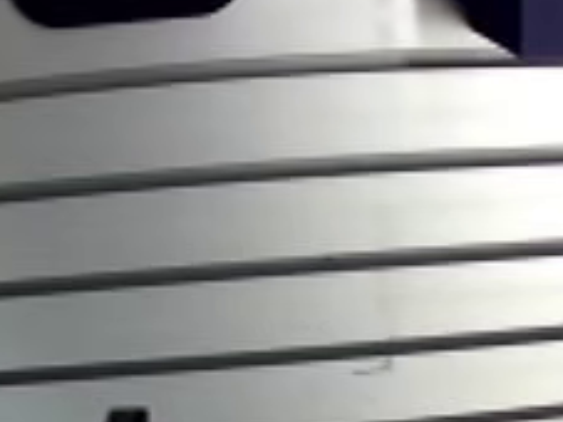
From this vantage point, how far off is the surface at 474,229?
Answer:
473 mm
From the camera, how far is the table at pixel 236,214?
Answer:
459 mm
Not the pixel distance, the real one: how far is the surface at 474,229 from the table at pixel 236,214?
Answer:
120 mm
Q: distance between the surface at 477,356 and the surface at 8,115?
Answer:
270 mm
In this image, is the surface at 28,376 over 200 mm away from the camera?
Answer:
yes
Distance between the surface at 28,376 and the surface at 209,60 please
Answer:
189 mm
